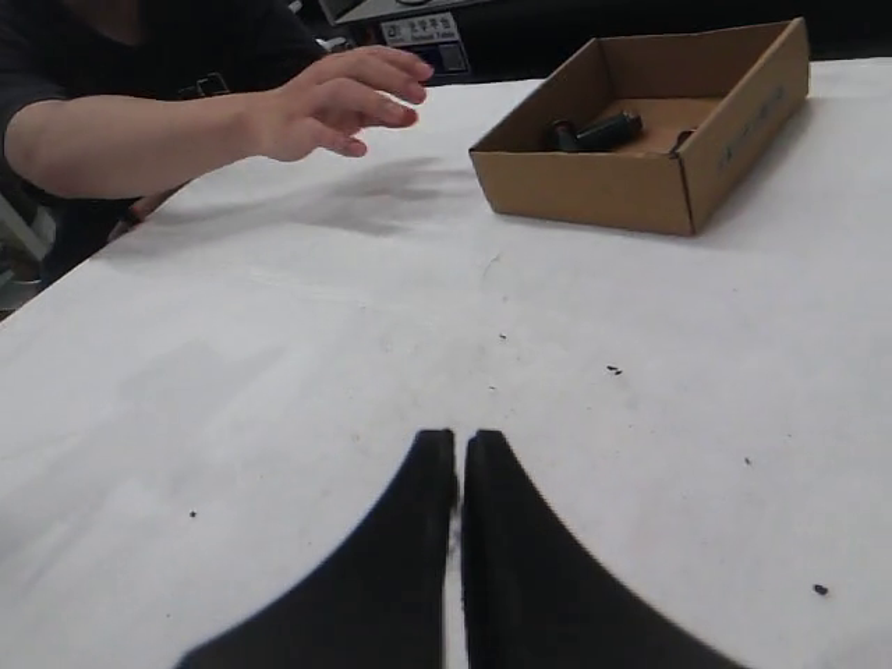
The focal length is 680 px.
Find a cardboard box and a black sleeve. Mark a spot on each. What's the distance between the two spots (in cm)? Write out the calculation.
Cardboard box: pixel (580, 188), depth ≈ 41.5 cm
Black sleeve: pixel (276, 45), depth ≈ 90.5 cm
Gap across the image ≈ 41.0 cm
Depth gap = 90.5 − 41.5 = 49.0 cm
Distance = √(gap across the image² + depth gap²) = √(41.0² + 49.0²) = 63.9 cm
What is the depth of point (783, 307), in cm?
32.4
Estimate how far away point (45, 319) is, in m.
0.640
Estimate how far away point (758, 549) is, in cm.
24.1
